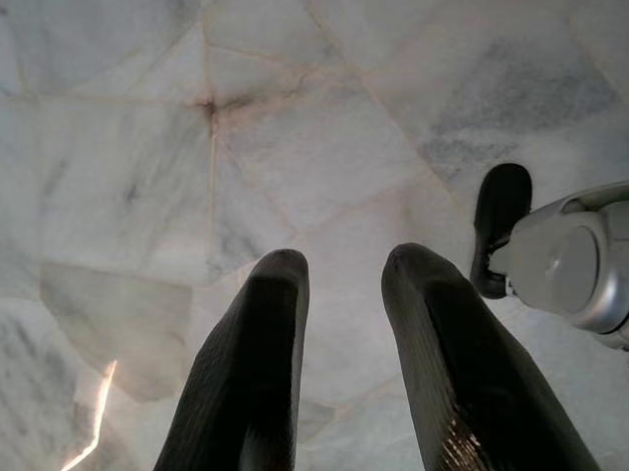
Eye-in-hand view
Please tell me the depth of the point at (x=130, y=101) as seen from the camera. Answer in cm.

70.5cm.

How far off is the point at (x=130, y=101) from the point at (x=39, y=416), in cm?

69.2cm.

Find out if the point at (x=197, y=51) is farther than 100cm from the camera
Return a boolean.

False

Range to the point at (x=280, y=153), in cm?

65.4cm.

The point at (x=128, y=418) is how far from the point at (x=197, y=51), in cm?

70.6cm.

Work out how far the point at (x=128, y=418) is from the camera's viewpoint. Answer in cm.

81.0cm.

